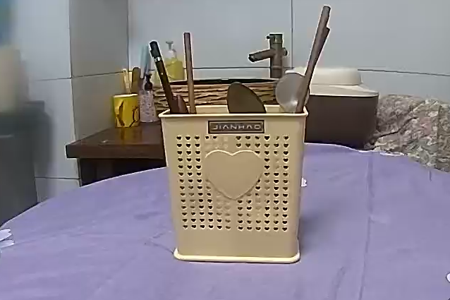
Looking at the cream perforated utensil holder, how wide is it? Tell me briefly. Something like 129 millimeters.
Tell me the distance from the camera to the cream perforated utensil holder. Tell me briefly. Maybe 415 millimeters.
